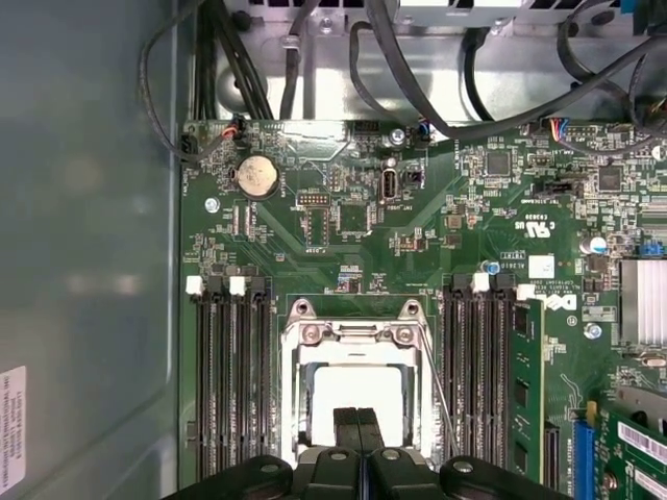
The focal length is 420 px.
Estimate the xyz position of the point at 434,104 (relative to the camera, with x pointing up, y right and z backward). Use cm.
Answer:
(8.1, 5.6, -22.4)

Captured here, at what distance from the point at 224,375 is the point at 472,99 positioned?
19.1 cm

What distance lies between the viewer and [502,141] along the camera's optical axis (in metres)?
0.21

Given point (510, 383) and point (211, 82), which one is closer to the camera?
point (510, 383)

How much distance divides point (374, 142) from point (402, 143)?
14 millimetres

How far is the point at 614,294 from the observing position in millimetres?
210

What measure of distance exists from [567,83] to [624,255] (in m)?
0.10

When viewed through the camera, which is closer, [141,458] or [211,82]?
[141,458]

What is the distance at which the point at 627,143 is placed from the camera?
212mm

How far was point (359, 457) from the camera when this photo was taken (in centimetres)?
10.8

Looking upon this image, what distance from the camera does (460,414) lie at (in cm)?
20.7

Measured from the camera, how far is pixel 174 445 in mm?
209

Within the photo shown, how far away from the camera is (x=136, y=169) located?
6.65 inches

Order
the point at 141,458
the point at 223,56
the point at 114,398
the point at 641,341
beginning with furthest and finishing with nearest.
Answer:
the point at 223,56
the point at 641,341
the point at 141,458
the point at 114,398

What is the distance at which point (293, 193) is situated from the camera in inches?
8.32

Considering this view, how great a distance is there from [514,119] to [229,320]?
173 mm

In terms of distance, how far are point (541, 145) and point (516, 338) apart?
0.326 ft

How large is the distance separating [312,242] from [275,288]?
0.098 feet

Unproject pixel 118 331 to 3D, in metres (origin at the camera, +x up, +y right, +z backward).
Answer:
(-0.030, -0.081, -0.157)

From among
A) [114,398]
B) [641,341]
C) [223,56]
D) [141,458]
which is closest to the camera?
[114,398]

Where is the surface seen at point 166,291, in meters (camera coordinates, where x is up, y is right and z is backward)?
(-0.018, -0.080, -0.200)

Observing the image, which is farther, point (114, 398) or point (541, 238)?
point (541, 238)

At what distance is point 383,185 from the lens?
0.20 metres
